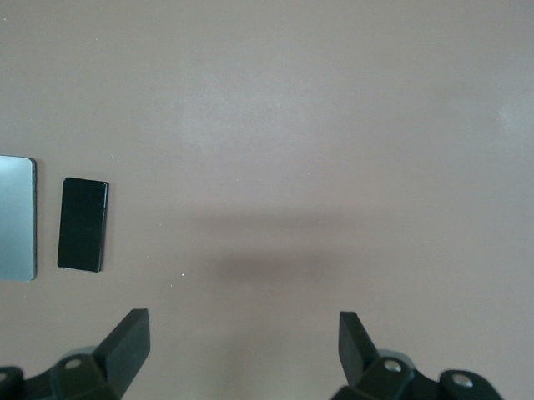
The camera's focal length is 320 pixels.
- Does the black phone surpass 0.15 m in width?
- Nope.
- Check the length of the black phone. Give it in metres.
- It measures roughly 0.155 m.
